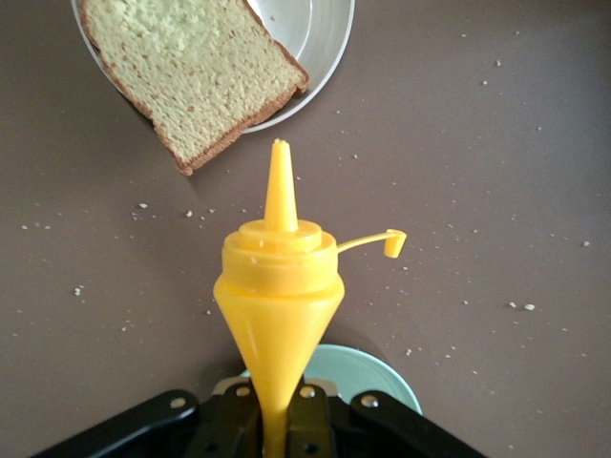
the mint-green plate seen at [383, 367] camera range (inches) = 12.6
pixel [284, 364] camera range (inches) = 4.4
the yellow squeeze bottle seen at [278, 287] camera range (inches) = 4.2
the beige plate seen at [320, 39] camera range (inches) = 11.1
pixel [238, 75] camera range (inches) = 10.2
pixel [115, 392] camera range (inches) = 13.1
